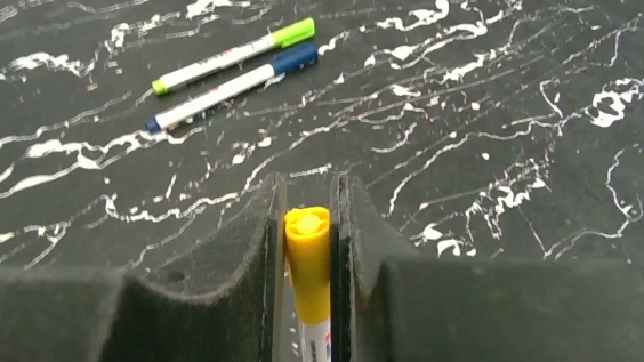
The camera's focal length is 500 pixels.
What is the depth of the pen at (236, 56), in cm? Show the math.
Physical size: about 13.9 cm
Edges: (153, 89), (314, 26)
Size in pixels = sqrt((314 - 153)^2 + (89 - 26)^2) = 173 px
Depth = focal length * physical size / size in pixels = 500 * 13.9 / 173 = 40.2 cm
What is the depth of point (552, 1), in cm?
46.5
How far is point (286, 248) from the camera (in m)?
0.110
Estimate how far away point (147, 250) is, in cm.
27.4
